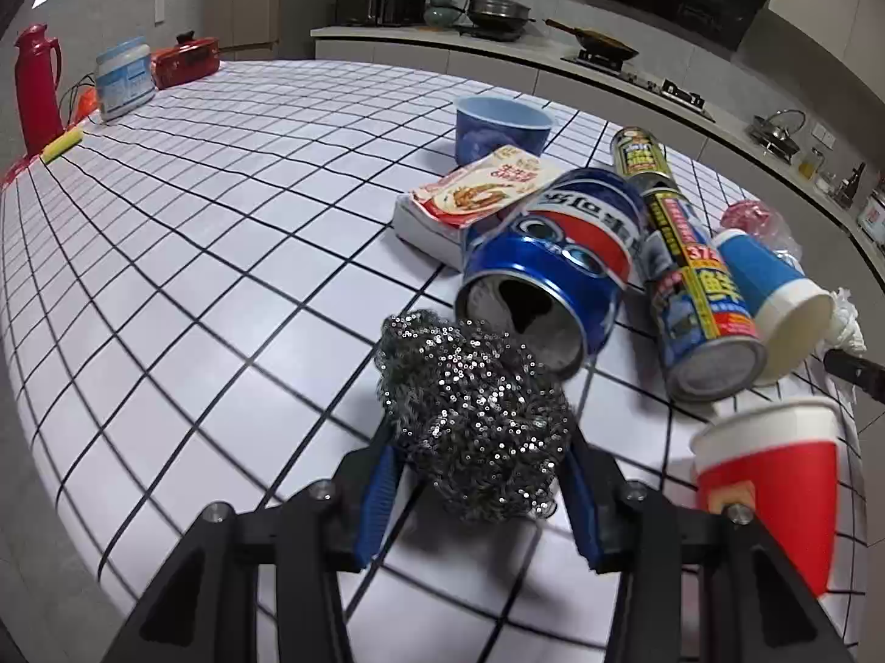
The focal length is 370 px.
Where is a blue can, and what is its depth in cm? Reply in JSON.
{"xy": [546, 280], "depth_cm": 11.6}
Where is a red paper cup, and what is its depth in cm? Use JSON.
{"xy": [772, 458], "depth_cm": 8.8}
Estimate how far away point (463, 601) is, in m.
0.099
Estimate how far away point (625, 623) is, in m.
0.042
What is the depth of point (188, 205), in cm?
20.7
